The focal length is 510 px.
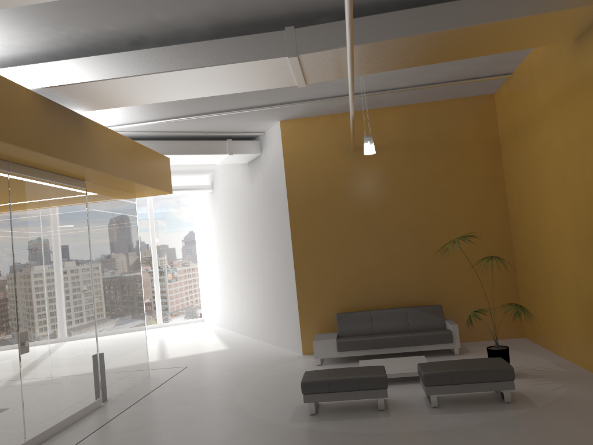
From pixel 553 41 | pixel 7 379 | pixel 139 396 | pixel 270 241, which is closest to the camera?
pixel 7 379

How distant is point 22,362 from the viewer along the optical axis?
5.82 meters

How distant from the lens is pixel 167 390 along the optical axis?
26.0ft

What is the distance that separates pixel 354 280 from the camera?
31.6ft

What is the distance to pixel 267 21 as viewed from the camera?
572 cm

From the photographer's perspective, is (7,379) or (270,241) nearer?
(7,379)

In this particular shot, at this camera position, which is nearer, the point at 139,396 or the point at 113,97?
the point at 113,97

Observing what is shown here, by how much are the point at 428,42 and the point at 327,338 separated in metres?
5.16

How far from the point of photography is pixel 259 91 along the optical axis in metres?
8.08

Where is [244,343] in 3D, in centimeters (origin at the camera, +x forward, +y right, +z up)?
(1173, -118, -276)

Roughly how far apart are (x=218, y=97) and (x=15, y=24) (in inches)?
132

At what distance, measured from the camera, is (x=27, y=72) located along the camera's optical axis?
5852 millimetres

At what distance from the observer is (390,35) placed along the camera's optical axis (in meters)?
5.40

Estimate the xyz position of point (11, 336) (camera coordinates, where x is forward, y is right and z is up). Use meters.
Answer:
(5.68, -3.15, -1.26)

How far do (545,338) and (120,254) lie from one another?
276 inches

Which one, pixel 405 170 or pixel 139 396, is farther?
pixel 405 170

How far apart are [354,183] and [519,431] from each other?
5652 millimetres

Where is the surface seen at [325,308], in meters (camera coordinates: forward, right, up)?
(9.68, 0.55, -1.62)

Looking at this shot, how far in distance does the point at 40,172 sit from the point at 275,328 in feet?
19.5

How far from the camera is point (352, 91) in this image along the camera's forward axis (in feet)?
20.2

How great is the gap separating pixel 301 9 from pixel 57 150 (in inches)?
128

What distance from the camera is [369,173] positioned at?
31.9ft

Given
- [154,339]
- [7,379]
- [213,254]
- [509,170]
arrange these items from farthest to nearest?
[213,254]
[154,339]
[509,170]
[7,379]
